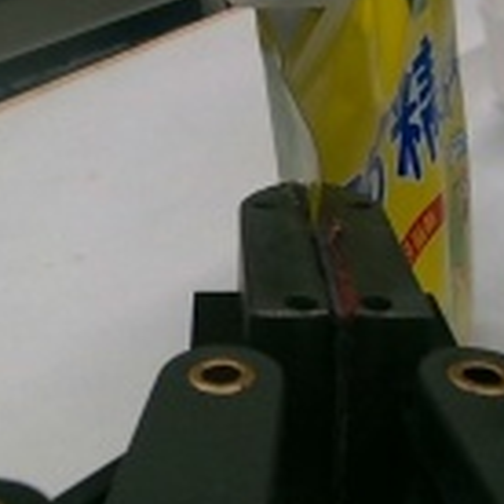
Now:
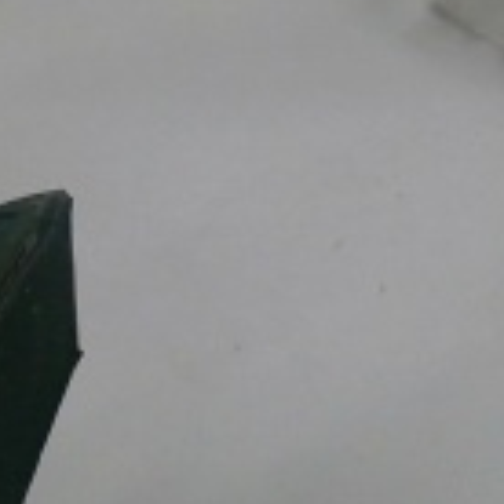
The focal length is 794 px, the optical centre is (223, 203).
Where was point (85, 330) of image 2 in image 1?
hidden
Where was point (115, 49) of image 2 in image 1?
[204, 193]
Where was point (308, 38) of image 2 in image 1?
hidden
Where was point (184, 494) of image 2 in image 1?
out of view
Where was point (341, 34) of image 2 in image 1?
hidden
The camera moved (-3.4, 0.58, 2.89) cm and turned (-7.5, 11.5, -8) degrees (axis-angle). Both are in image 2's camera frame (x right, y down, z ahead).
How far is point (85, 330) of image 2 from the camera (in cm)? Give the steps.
In image 1: hidden, so can't triangulate
Estimated depth ≈ 22.7 cm
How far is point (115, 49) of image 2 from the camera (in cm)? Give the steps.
In image 1: (204, 193)
Lens distortion: small
Without the rotation = (204, 193) rotated by (7.5, -11.5, 8) degrees = (50, 73)
Shift in x = 50 − 115 = -65 px
Pixels from centre = 50 − 223 = -173 px
Depth = (focal length × move right − pixels from centre × move ahead) / shift = (794 × (-3.4) − (-173) × 2.89) / (-65) = (-2699.6 − (-499.97)) / (-65) = -2199.63 / (-65) = 33.8 cm
